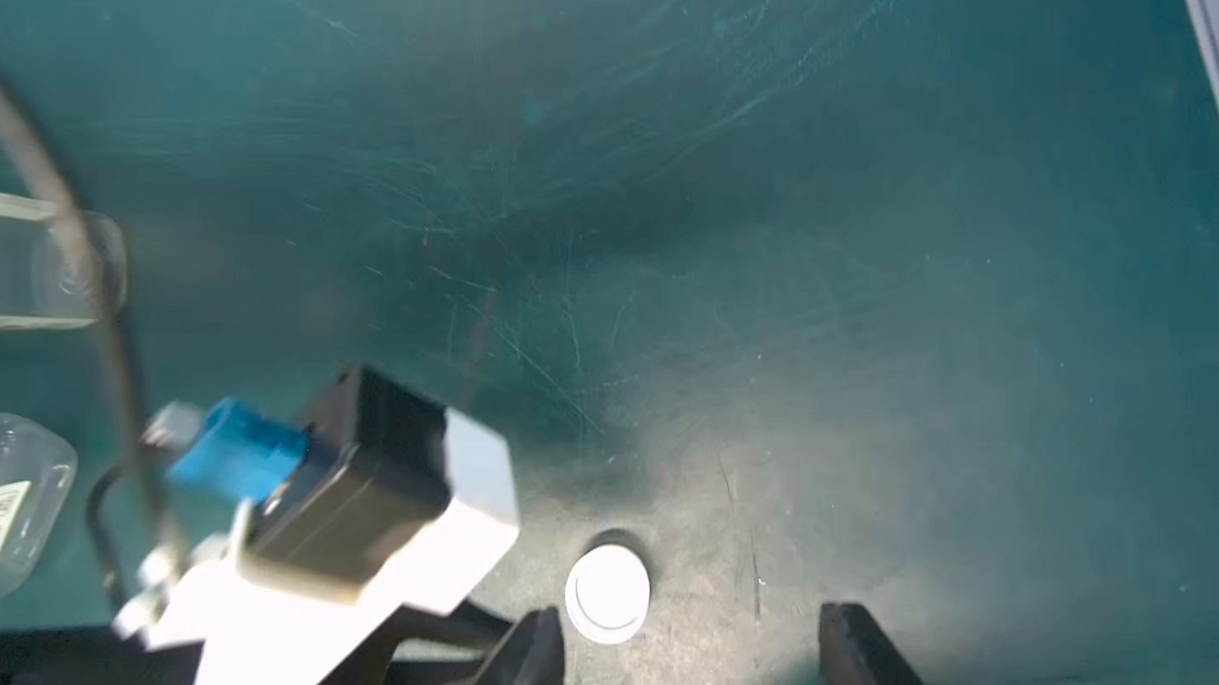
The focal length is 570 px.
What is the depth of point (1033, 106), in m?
0.291
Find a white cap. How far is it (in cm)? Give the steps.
Pixel: (609, 588)
Edge pixels: (566, 585), (649, 602)
Size in the image = √((649 − 566)² + (602 − 585)²) = 85 px
Real size ≈ 4.4 cm
Depth = focal length × real size / size in the image = 570 × 4.4 / 85 = 29.5 cm
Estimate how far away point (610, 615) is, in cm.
29.3
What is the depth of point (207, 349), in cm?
31.8
